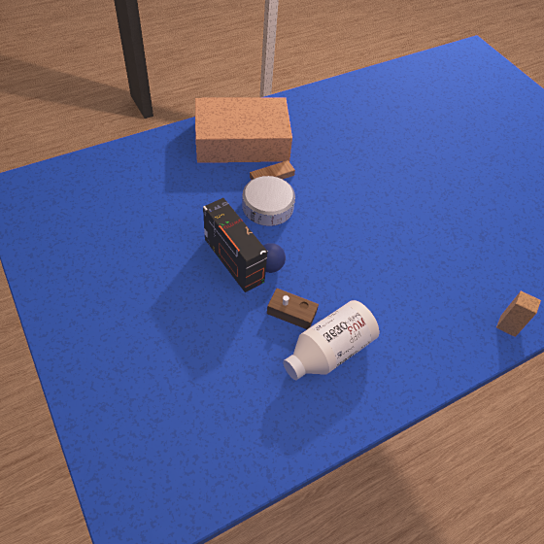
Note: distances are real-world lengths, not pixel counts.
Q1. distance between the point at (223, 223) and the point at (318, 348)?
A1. 8.8 in

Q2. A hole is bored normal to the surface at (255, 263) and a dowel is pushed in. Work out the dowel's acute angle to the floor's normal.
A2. 90 deg

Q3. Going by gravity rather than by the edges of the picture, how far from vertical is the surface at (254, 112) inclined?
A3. 90 deg

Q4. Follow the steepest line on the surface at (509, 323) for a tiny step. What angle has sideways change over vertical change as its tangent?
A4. 0 deg

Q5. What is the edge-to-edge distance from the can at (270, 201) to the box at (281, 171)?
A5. 0.2 in

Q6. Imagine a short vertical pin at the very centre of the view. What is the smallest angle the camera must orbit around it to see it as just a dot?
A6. 35 deg

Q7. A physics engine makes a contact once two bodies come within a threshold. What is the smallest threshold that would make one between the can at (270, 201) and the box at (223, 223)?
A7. 1.8 in

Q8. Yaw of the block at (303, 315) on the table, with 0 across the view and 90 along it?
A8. 22 deg

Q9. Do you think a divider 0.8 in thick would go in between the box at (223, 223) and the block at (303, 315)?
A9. yes

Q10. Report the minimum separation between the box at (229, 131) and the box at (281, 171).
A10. 0.4 in

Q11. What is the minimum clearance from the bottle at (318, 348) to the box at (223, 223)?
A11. 4.4 in

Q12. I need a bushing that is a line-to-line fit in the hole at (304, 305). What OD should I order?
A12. 0.5 in

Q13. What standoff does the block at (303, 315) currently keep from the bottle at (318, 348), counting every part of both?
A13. 0.5 in

